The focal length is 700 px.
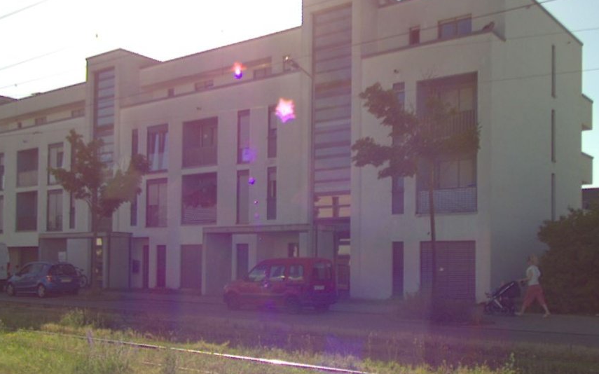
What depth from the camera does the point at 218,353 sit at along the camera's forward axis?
1151cm

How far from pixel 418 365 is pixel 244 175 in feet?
77.6

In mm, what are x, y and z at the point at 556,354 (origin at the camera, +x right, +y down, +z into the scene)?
(4272, 2726, 11754)

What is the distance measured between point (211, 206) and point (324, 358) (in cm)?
2420

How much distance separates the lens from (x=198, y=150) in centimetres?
3520

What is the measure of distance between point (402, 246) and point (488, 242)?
3.50m

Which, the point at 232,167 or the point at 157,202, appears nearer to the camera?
the point at 232,167

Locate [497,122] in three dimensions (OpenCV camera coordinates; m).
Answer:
(7.38, -2.30, 26.93)

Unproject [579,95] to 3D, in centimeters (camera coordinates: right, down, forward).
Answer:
(1380, -433, 3610)

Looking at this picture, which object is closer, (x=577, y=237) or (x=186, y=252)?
(x=577, y=237)

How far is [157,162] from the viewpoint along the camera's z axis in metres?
36.9

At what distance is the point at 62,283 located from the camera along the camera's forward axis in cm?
2963

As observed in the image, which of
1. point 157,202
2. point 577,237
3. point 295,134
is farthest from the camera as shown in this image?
point 157,202

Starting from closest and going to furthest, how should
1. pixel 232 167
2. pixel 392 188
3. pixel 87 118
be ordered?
pixel 392 188, pixel 232 167, pixel 87 118

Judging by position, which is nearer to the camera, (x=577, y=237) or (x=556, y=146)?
(x=577, y=237)

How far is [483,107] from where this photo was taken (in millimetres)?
26554

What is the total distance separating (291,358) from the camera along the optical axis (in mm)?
10850

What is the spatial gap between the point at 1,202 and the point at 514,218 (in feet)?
110

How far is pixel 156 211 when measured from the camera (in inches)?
1440

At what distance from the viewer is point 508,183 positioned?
2757 cm

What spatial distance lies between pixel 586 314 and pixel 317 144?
13.9 meters

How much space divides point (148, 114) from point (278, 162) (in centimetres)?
953

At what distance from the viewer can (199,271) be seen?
113 ft
